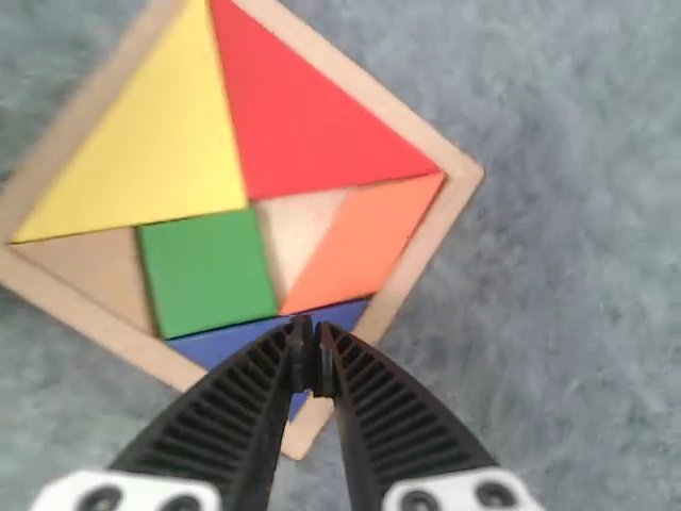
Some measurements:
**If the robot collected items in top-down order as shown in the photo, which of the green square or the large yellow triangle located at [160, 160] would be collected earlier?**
the large yellow triangle

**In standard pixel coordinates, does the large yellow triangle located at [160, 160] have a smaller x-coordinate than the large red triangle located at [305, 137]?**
yes

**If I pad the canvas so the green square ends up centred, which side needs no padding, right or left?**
right

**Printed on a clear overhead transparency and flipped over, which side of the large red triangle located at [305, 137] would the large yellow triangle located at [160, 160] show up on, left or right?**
right

